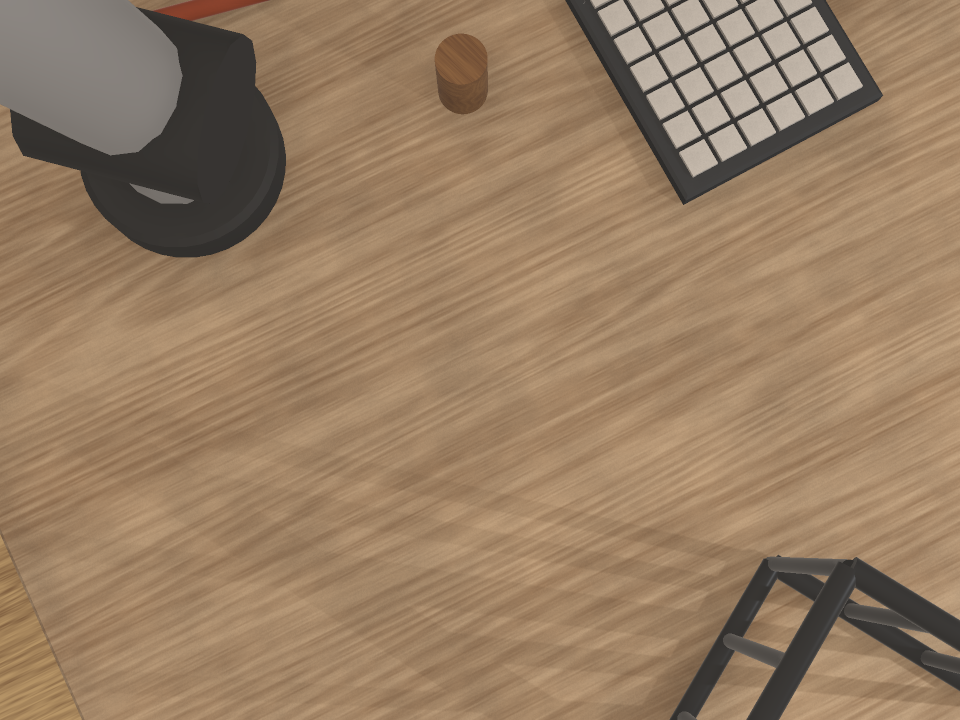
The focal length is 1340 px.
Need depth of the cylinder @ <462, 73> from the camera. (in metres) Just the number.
0.731

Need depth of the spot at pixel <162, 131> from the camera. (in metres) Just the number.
0.621

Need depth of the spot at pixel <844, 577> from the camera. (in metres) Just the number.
0.573

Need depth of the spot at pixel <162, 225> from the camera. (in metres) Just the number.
0.736

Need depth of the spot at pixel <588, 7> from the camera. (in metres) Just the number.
0.774

